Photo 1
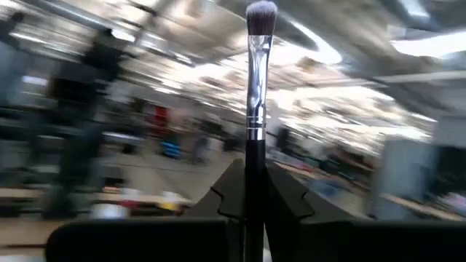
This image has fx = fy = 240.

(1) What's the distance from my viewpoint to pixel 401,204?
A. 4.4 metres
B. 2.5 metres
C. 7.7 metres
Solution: B
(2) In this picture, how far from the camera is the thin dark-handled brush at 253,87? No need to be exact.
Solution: 0.1 metres
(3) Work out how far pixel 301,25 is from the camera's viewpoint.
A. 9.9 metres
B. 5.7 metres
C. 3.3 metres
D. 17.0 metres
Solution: C
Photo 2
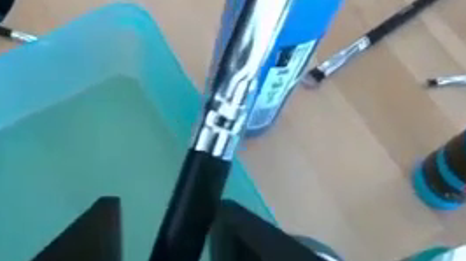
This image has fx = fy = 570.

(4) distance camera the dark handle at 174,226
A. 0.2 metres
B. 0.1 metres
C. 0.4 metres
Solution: B
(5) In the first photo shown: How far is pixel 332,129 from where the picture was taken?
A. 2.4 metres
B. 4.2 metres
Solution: B
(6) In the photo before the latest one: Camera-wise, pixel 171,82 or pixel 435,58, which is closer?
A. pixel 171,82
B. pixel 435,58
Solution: B
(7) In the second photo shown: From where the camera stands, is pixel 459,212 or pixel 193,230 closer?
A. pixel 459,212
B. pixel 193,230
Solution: B
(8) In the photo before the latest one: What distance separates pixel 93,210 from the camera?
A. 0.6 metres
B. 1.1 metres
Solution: A
